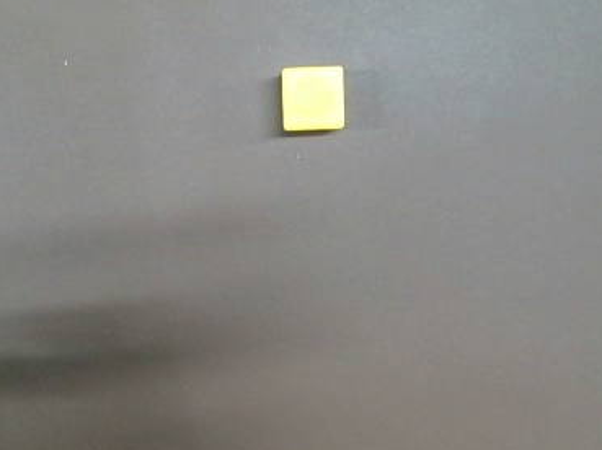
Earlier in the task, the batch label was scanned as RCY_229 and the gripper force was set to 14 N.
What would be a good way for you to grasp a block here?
Line your fingers up with two opposite flat sides and close them gently so it doesn't twist or slip.
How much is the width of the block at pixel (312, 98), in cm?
5.3cm
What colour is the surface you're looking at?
Dark grey
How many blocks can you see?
Just one
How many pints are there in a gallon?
There are 8 pints in a gallon.
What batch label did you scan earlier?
RCY_229
